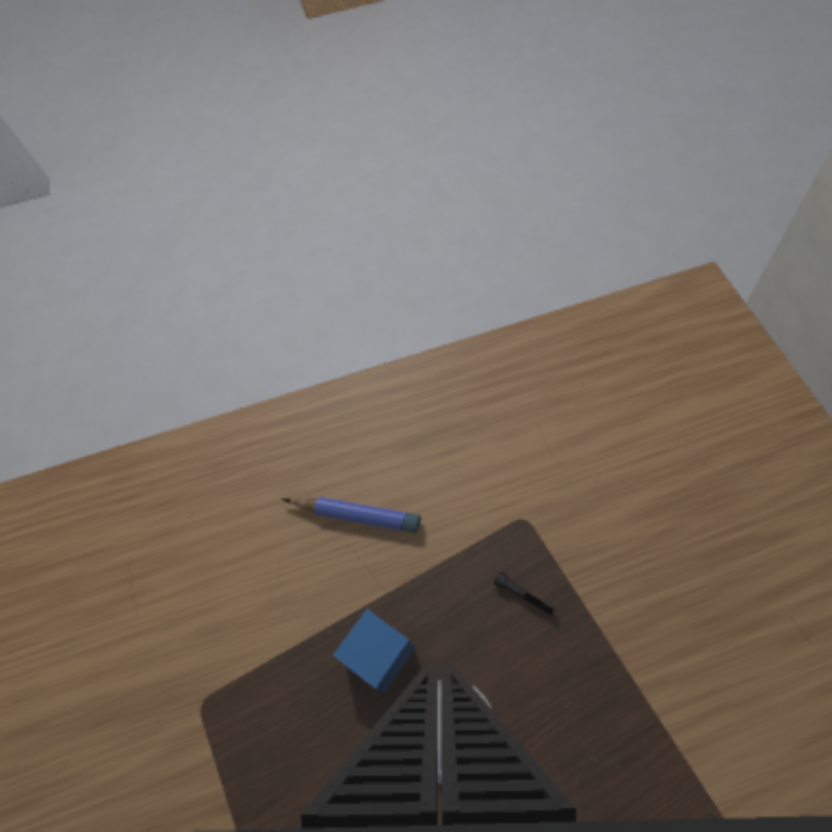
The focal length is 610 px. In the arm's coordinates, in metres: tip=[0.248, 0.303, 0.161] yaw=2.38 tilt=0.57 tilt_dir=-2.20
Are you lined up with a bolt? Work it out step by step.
Bolt: at (521, 592)
Where the gripper would land: (472, 723)
Error right in the picture ≈ 0.037 m
Error up in the picture ≈ 0.100 m
Picture right, in the arm's axes = (cos(yaw), sin(yaw)) = (cos(2.38), sin(2.38)) = (-0.724, 0.690)
Picture up, in the arm's axes = (-sin(yaw), cos(yaw)) = (-0.690, -0.724)
Move = error right × picture right + error up × picture up = 0.037 × (-0.724, 0.690) + 0.100 × (-0.690, -0.724) = (-0.096, -0.047) m
New position = tip + move = (0.248, 0.303) + (-0.096, -0.047) = (0.152, 0.256) m
Length of the move = √((-0.096)² + (-0.047)²) = 0.107 m
Lined up (within 0.02 m)? 0.107 ≥ 0.02, so no
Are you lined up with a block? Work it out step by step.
Block: at (375, 651)
Where the gripper would land: (472, 723)
Error right in the picture ≈ -0.074 m
Error up in the picture ≈ 0.053 m
Picture right, in the arm's axes = (cos(yaw), sin(yaw)) = (cos(2.38), sin(2.38)) = (-0.724, 0.690)
Picture up, in the arm's axes = (-sin(yaw), cos(yaw)) = (-0.690, -0.724)
Move = error right × picture right + error up × picture up = -0.074 × (-0.724, 0.690) + 0.053 × (-0.690, -0.724) = (0.017, -0.089) m
New position = tip + move = (0.248, 0.303) + (0.017, -0.089) = (0.265, 0.214) m
Length of the move = √(0.017² + (-0.089)²) = 0.091 m
Lined up (within 0.02 m)? 0.091 ≥ 0.02, so no
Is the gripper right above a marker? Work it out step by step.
Marker: at (360, 514)
Where the gripper would land: (472, 723)
Error right in the picture ≈ -0.099 m
Error up in the picture ≈ 0.169 m
Picture right, in the arm's axes = (cos(yaw), sin(yaw)) = (cos(2.38), sin(2.38)) = (-0.724, 0.690)
Picture up, in the arm's axes = (-sin(yaw), cos(yaw)) = (-0.690, -0.724)
Move = error right × picture right + error up × picture up = -0.099 × (-0.724, 0.690) + 0.169 × (-0.690, -0.724) = (-0.045, -0.191) m
New position = tip + move = (0.248, 0.303) + (-0.045, -0.191) = (0.203, 0.112) m
Length of the move = √((-0.045)² + (-0.191)²) = 0.196 m
Lined up (within 0.02 m)? 0.196 ≥ 0.02, so no
